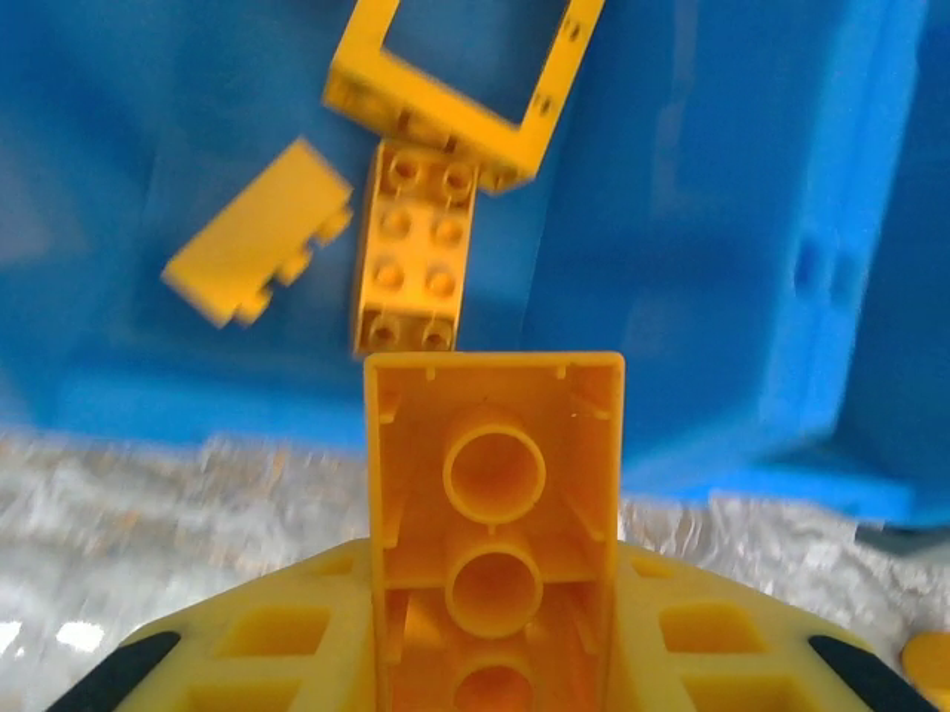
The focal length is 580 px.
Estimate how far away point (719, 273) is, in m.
0.136
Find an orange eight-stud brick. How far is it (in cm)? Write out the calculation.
Position in the image: (416, 252)
Endpoints: (362, 247), (467, 260)
Size in the image = sqrt((467 - 362)^2 + (260 - 247)^2) = 106 px
True size: about 3.2 cm
Distance from the camera = focal length * true size / size in the image = 580 * 3.2 / 106 = 17.5 cm
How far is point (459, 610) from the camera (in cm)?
7.6
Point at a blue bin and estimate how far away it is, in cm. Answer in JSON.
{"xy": [741, 297], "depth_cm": 12.9}
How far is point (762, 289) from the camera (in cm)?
12.4
